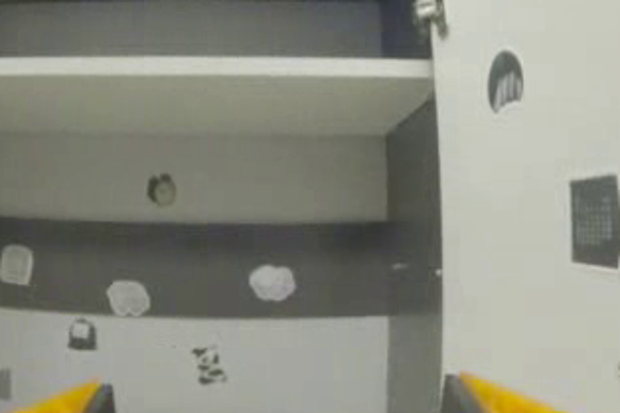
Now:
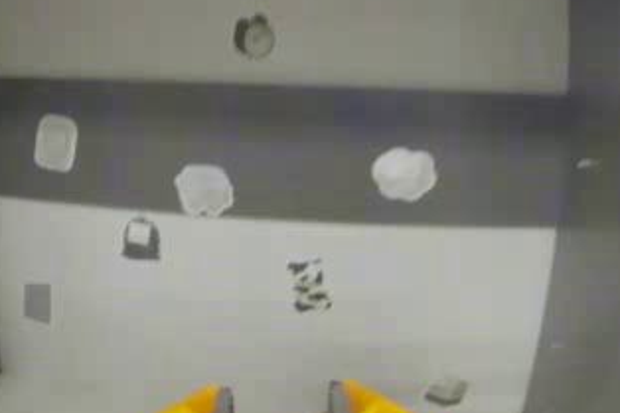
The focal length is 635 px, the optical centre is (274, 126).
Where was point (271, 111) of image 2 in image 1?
[175, 240]
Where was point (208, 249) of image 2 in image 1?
[132, 341]
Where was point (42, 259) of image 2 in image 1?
[4, 351]
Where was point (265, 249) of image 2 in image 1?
[175, 340]
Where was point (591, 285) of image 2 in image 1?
[409, 352]
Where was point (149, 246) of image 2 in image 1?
[88, 339]
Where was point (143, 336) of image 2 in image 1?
hidden
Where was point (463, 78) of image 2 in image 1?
[311, 212]
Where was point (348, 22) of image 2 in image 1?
[228, 176]
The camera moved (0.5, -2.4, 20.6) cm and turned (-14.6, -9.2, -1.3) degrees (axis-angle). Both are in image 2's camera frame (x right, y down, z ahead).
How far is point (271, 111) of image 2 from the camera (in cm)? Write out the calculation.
In image 1: (175, 240)
Lens distortion: too large to triangulate
Estimated depth ≈ 50.3 cm
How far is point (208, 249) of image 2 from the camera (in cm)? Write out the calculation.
In image 1: (132, 341)
Lens distortion: too large to triangulate
Estimated depth ≈ 51.3 cm
